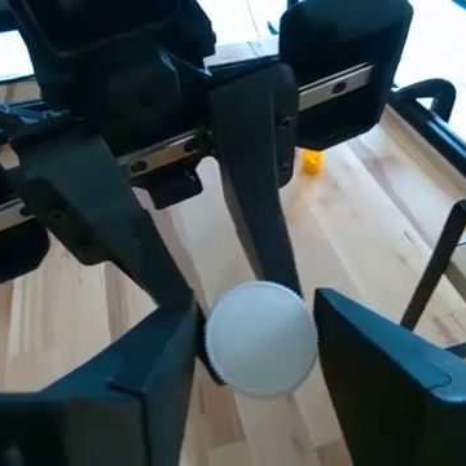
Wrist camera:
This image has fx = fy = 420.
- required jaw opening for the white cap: 2.5 cm.
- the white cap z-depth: 9.6 cm.
